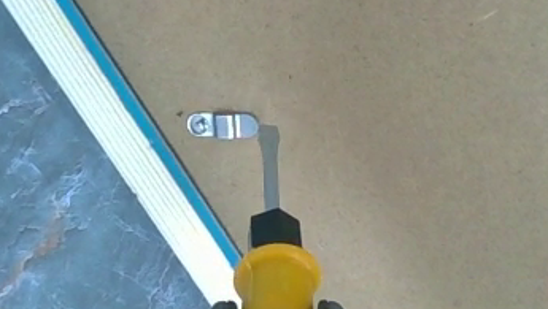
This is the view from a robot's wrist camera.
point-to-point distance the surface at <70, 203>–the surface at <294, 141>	8.9 centimetres.
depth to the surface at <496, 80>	20.5 centimetres.
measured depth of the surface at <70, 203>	25.2 centimetres.
